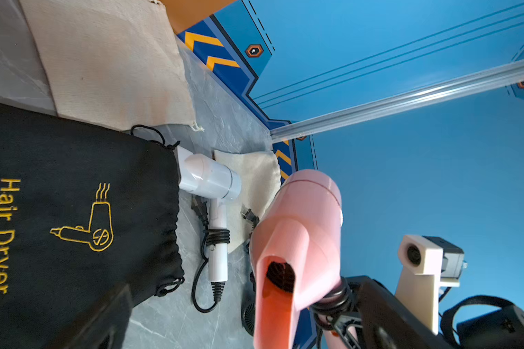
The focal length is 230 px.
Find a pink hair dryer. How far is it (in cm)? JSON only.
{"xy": [295, 238], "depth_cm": 14.1}
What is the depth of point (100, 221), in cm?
26.8
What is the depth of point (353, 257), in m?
0.798
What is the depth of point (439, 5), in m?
0.492
